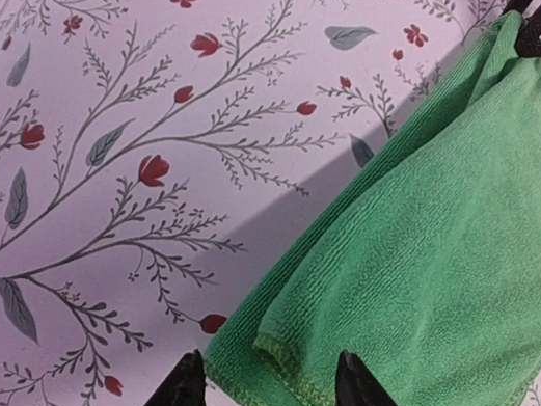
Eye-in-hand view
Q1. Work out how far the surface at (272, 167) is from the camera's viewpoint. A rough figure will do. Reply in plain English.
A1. Seen from the camera, the surface at (272, 167) lies at a depth of 0.16 meters.

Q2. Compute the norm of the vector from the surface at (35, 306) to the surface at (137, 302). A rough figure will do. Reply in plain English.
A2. The 3D distance between the surface at (35, 306) and the surface at (137, 302) comes to 0.05 meters.

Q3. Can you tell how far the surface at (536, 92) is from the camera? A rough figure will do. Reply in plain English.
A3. The surface at (536, 92) is at a depth of 0.17 meters.

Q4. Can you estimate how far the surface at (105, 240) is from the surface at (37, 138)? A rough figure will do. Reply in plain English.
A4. The actual distance between the surface at (37, 138) and the surface at (105, 240) is close to 0.07 meters.

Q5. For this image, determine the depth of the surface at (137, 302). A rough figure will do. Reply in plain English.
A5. In this image, the depth of the surface at (137, 302) is roughly 0.15 meters.

